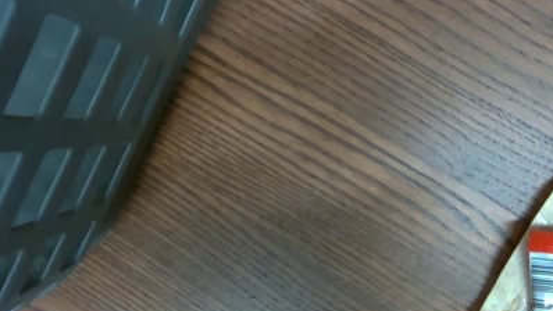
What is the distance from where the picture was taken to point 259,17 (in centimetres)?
23.2

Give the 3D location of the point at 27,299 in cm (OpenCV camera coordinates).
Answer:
(-9.6, 5.6, 18.4)

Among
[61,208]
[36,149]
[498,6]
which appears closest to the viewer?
[36,149]

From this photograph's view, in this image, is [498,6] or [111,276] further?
[111,276]

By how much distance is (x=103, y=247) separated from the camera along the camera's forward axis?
25.0 centimetres

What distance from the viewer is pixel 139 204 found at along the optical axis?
24.6 cm

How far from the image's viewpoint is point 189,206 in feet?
0.787

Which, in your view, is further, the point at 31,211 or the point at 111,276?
the point at 111,276

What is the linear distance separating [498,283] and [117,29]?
0.191 meters

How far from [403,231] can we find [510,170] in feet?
0.196

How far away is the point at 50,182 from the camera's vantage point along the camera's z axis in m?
0.155

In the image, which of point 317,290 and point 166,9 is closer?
point 166,9

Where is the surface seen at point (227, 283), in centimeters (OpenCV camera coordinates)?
(-2.5, 6.7, 23.6)

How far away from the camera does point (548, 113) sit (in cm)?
20.3

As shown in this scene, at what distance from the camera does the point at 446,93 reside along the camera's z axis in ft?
0.699

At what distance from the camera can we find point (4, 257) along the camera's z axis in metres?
0.149

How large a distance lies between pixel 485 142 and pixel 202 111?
0.142 m

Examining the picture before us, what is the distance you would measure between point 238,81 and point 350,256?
10.4 cm

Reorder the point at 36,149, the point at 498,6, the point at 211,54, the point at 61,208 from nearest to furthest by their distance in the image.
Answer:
the point at 36,149
the point at 61,208
the point at 498,6
the point at 211,54

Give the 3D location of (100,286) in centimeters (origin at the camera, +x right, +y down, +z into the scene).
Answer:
(-9.4, 7.1, 25.1)

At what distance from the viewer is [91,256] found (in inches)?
9.88

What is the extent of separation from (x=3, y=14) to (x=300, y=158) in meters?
0.146

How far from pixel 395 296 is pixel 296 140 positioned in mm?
93
